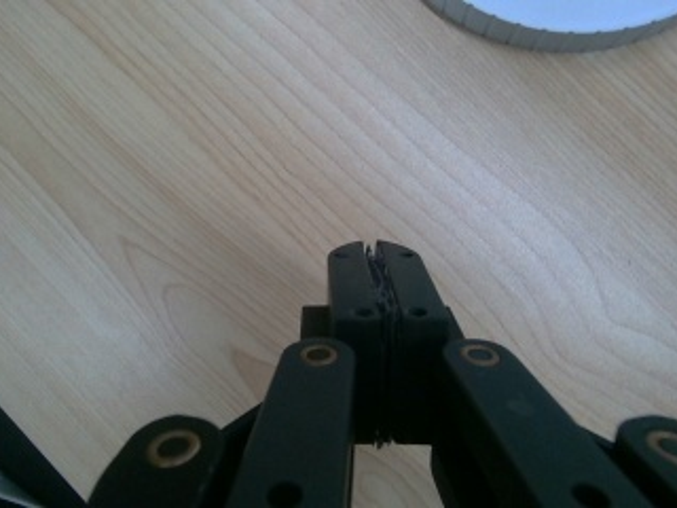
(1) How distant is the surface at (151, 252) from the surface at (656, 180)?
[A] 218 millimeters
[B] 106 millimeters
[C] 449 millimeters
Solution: A
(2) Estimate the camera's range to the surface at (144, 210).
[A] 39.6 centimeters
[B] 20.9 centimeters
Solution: B
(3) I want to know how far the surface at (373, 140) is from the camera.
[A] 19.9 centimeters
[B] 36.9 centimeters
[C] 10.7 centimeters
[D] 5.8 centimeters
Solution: A
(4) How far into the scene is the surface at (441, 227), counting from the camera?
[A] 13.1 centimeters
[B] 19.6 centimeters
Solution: B
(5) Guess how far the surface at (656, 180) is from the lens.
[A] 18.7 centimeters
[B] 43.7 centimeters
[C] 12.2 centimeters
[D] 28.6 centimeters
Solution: A
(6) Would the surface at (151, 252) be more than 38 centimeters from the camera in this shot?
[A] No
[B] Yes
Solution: A
